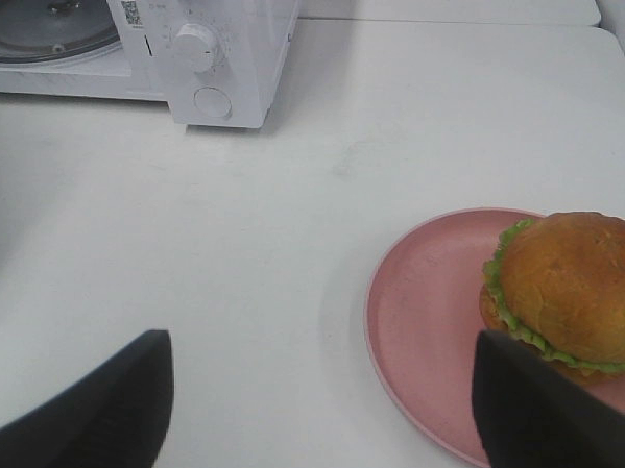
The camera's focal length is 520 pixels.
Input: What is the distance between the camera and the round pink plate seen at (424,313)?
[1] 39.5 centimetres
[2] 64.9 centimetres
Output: [1] 39.5 centimetres
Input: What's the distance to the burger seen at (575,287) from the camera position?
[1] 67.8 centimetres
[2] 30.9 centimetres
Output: [2] 30.9 centimetres
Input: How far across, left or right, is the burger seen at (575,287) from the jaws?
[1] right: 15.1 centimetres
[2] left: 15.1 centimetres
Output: [1] right: 15.1 centimetres
